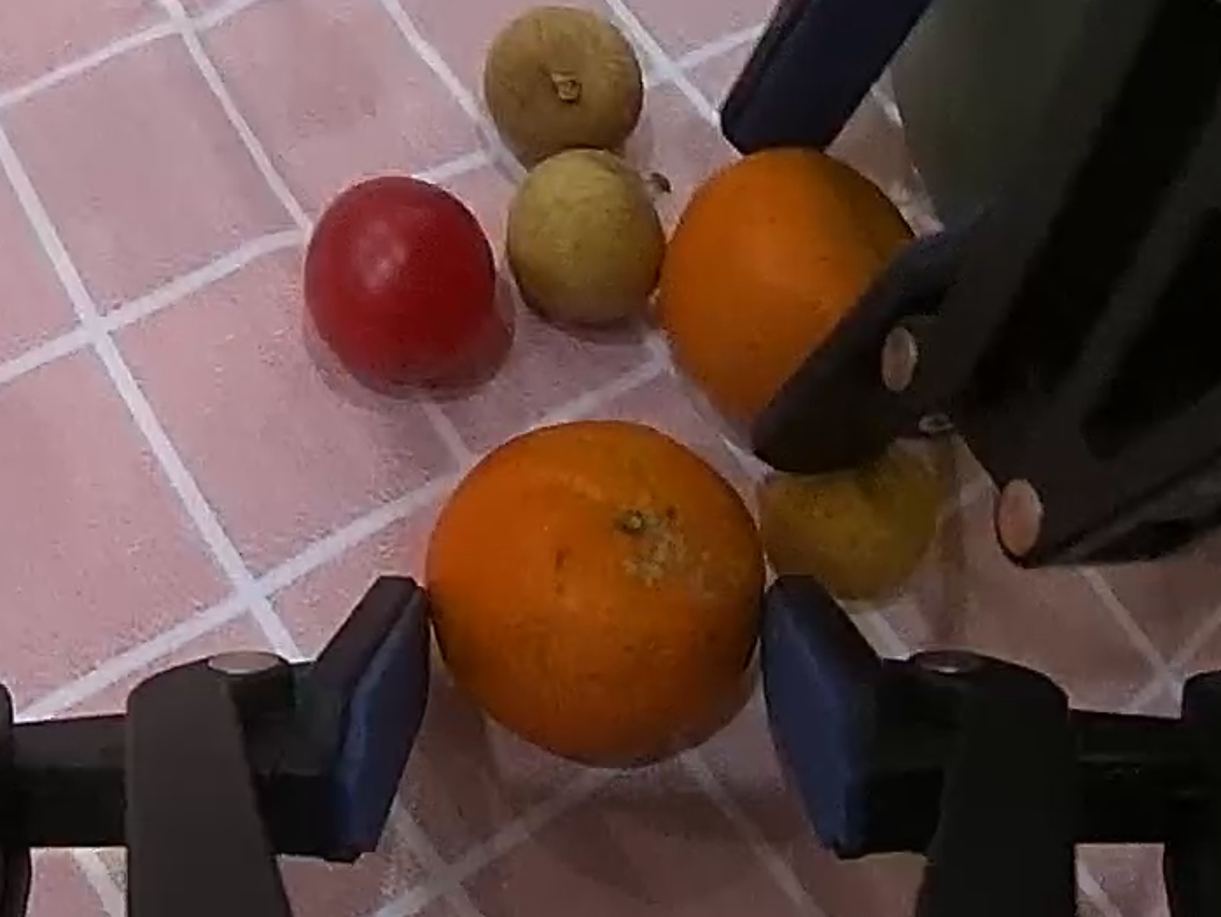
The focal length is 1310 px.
Query: in the frame, does the small yellow fruit at column 859, row 520 sit left or right of the red tomato at column 399, row 279?
Result: right
Query: Is the red tomato at column 399, row 279 slimmer than 0.05 metres? True or false?
Result: True
Query: Down or up: in the picture, where is the red tomato at column 399, row 279 compared with the small yellow fruit at column 859, row 520?
Result: up
